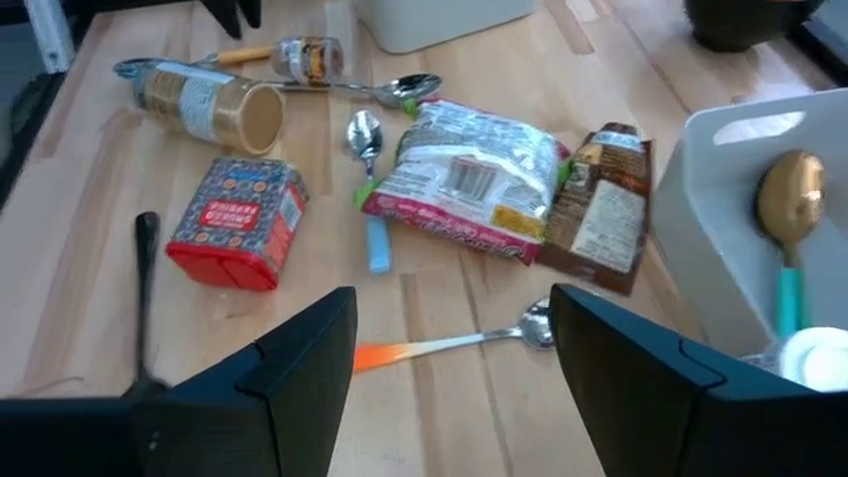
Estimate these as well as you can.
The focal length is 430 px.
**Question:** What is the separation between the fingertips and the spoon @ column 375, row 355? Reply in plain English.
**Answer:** I'd put it at 0.175 meters.

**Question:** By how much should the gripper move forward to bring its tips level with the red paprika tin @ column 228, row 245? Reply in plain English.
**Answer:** Roughly 0.152 meters ahead of the tips.

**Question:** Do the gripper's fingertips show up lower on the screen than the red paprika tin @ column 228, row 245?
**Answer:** Yes.

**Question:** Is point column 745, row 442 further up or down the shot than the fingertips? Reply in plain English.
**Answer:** Point column 745, row 442 is further down in the shot.

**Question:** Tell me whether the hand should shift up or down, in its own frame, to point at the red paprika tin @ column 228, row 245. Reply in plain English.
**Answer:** Shift down.

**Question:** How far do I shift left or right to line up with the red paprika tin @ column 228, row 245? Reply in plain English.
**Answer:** 0.131 meters left, roughly.

